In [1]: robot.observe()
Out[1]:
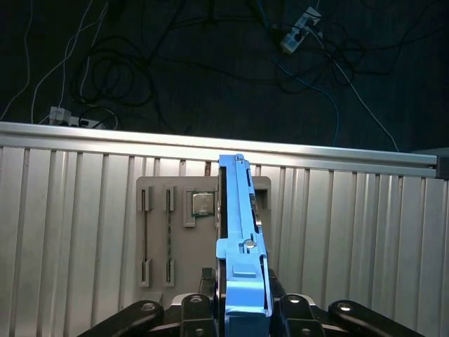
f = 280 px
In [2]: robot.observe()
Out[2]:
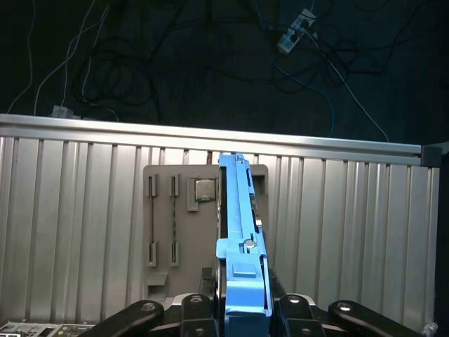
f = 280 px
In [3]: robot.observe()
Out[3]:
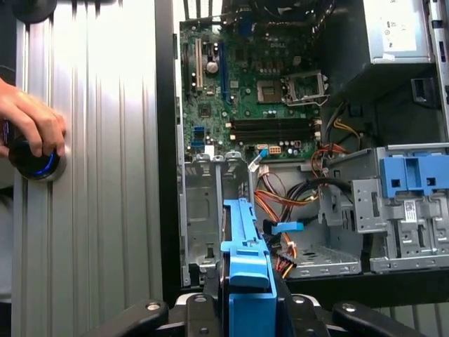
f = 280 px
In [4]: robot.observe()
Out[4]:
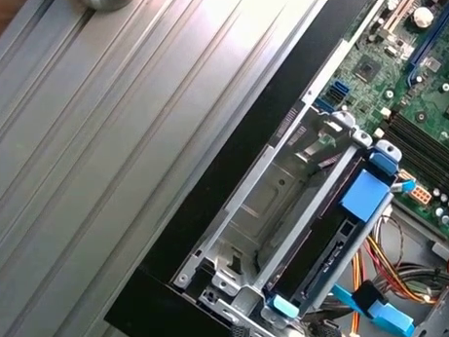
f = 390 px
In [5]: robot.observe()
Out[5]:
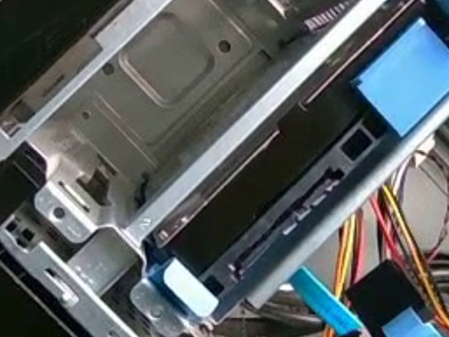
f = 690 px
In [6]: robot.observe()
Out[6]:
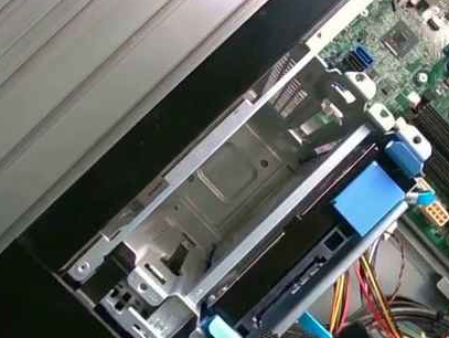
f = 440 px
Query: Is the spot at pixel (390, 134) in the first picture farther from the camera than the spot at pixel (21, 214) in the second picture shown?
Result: Yes.
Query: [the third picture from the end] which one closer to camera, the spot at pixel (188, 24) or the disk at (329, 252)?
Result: disk at (329, 252)
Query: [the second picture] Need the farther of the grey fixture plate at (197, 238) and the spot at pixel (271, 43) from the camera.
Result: spot at pixel (271, 43)
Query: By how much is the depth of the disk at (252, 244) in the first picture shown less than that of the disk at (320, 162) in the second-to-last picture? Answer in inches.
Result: 2.1
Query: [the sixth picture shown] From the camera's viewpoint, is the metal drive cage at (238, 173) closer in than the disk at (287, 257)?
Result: No.
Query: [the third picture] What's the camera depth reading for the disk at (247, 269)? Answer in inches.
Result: 4.8
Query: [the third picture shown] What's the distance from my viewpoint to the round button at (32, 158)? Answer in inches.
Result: 16.1
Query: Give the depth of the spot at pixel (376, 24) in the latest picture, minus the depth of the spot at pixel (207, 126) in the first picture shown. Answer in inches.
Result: -37.0
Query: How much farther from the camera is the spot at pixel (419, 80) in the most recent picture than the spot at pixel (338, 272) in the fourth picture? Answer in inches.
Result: 3.5
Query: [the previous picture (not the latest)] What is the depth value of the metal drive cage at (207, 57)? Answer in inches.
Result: 13.0
